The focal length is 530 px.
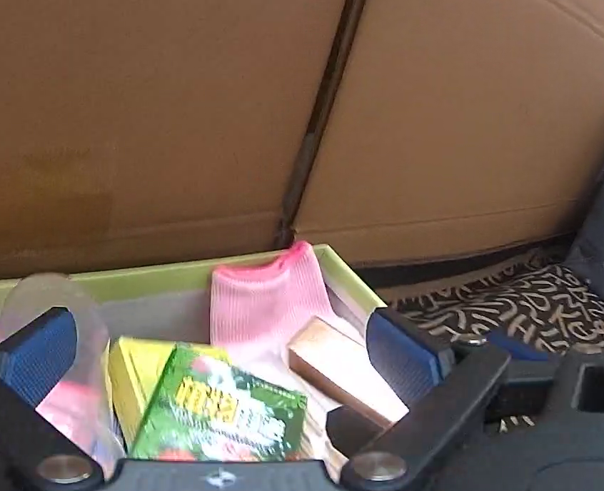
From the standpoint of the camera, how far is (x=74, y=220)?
0.851 ft

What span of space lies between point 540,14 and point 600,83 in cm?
20.9

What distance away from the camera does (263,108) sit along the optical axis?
29.5cm

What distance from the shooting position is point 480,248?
56.3 cm

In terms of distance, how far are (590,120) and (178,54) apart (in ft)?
1.76

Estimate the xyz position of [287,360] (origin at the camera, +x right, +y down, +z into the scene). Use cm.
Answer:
(-0.7, 6.0, 27.2)

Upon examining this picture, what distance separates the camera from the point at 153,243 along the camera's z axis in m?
0.30

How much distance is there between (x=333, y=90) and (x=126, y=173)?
0.443 ft

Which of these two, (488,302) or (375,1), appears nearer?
(375,1)

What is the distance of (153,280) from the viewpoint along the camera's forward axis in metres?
0.26

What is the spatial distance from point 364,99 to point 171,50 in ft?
0.45

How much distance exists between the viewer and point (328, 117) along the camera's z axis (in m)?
0.32

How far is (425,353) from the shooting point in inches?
4.34

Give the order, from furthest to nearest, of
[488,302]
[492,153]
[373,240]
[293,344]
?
[488,302] > [492,153] > [373,240] > [293,344]

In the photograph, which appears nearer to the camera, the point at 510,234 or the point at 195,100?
the point at 195,100

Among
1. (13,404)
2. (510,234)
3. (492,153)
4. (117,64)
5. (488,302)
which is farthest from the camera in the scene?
(510,234)

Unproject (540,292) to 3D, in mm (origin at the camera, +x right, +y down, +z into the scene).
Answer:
(279, 60, 574)

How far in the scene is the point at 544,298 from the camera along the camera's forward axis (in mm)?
563

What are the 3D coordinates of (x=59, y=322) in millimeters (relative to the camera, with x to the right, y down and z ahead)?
(-59, 20, 120)

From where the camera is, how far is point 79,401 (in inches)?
7.92

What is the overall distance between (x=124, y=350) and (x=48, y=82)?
125 millimetres

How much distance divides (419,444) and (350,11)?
0.27m

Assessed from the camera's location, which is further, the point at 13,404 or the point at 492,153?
the point at 492,153
